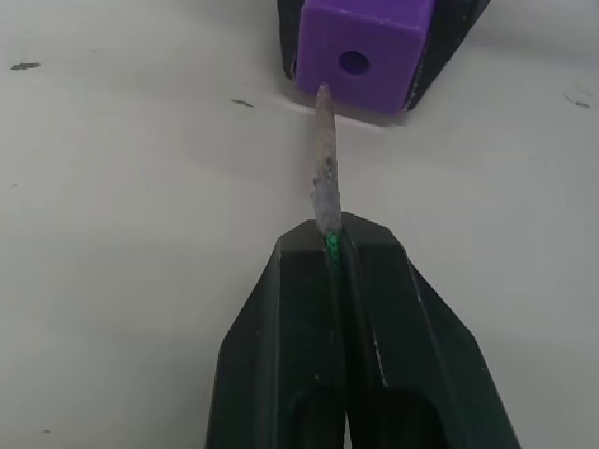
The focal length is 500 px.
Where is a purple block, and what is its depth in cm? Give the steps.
Position in the image: (367, 9)
Edge pixels: (303, 10), (424, 39)
Apparent size = sqrt((424 - 303)**2 + (39 - 10)**2) = 124 px
Physical size ~ 2.8 cm
Distance from the camera = focal length * physical size / apparent size = 500 * 2.8 / 124 = 11.3 cm
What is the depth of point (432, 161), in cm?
13.0
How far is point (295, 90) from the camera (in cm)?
14.0
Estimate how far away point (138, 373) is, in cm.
10.0
